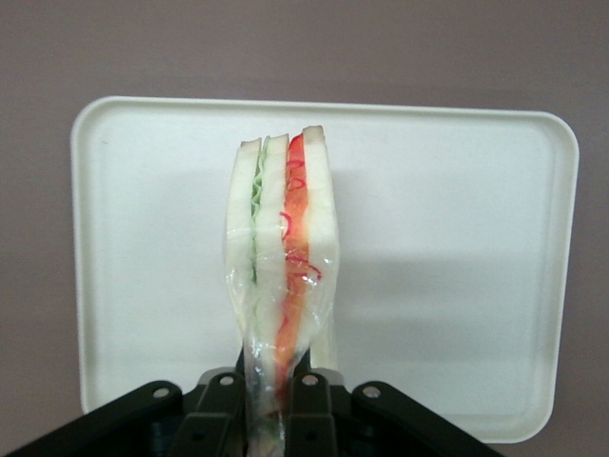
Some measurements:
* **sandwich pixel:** (281, 286)
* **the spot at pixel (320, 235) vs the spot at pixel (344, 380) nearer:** spot at pixel (320, 235)
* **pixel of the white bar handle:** not found
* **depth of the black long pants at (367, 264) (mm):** not found
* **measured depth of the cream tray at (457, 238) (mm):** 293
